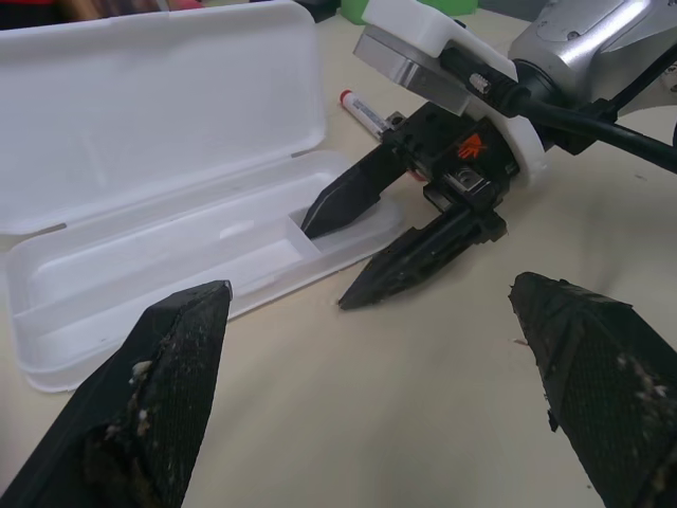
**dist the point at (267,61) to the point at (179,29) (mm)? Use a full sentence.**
The estimated distance from the point at (179,29) to the point at (267,61) is 55 mm.

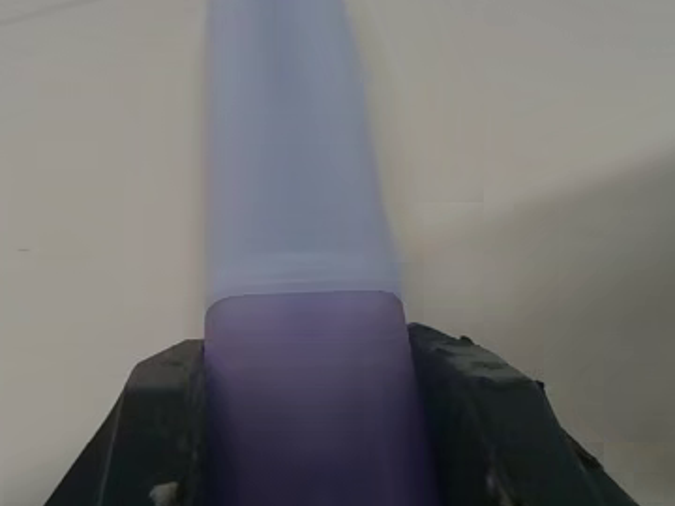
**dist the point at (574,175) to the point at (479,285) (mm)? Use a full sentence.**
The estimated distance from the point at (479,285) to the point at (574,175) is 29 mm.

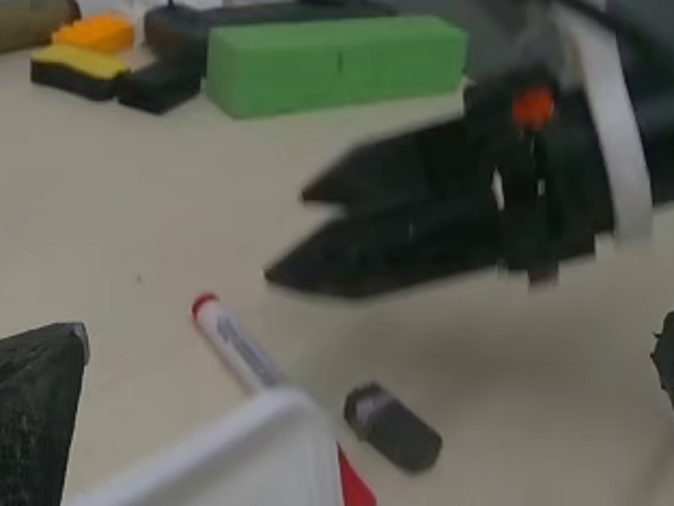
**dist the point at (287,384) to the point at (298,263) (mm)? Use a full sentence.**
The estimated distance from the point at (298,263) to the point at (287,384) is 84 mm.

